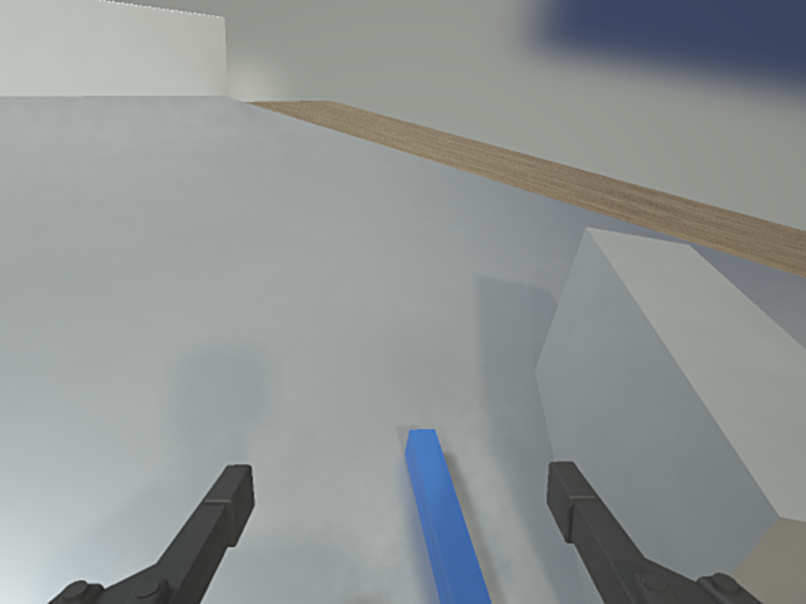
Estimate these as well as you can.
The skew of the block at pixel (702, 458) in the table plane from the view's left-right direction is 84°.
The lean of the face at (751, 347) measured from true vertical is 90°.
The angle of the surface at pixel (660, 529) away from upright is 0°.
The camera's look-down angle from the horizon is 30°.
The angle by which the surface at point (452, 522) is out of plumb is 90°.
